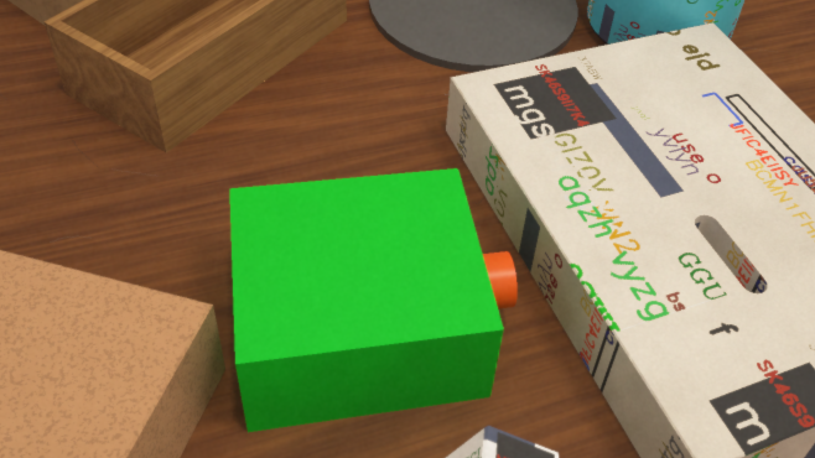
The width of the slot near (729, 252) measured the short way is 0.008 meters.
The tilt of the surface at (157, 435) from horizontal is 90 deg.
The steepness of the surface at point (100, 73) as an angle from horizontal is 90 deg.
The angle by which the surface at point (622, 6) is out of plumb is 0 deg.
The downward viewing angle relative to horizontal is 49 deg.
